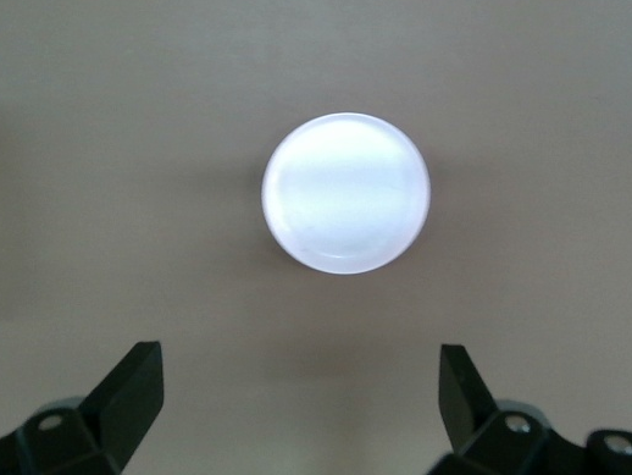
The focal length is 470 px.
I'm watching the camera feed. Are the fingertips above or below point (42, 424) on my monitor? above
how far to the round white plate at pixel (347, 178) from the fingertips 14.8 in
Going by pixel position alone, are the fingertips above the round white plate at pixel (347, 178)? no
